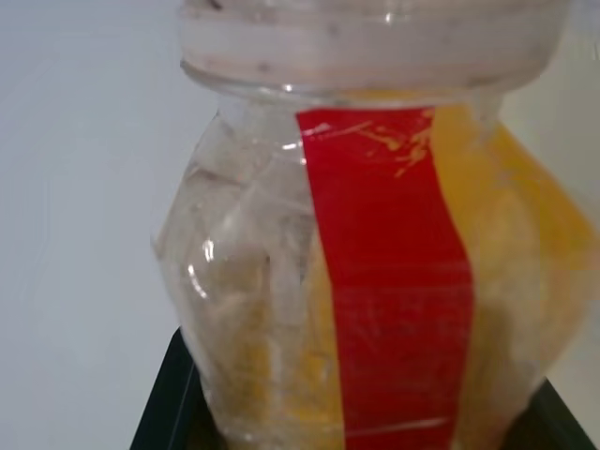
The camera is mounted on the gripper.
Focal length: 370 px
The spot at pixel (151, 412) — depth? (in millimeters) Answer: 59 mm
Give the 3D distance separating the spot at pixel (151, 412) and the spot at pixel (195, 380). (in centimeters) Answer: 0.8 cm
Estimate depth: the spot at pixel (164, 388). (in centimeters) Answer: 6.3 cm
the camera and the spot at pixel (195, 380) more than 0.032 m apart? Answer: yes
